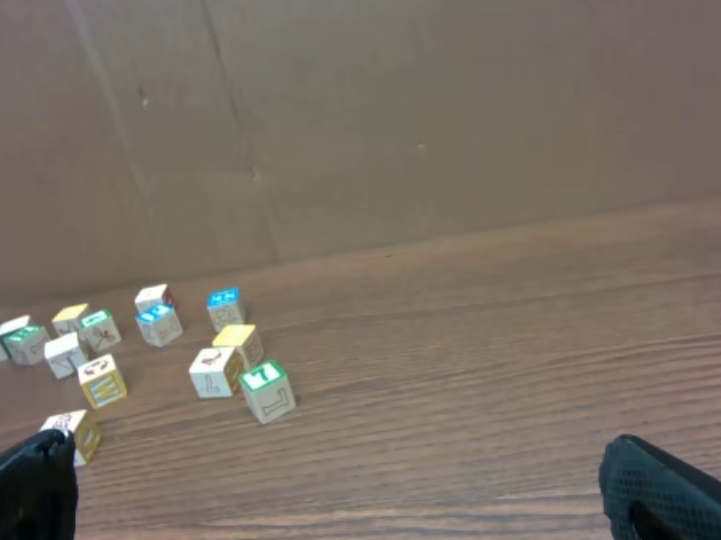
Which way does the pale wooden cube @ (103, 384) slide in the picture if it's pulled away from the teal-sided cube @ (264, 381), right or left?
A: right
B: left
B
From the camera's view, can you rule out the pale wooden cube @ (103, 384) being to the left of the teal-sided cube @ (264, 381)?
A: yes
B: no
B
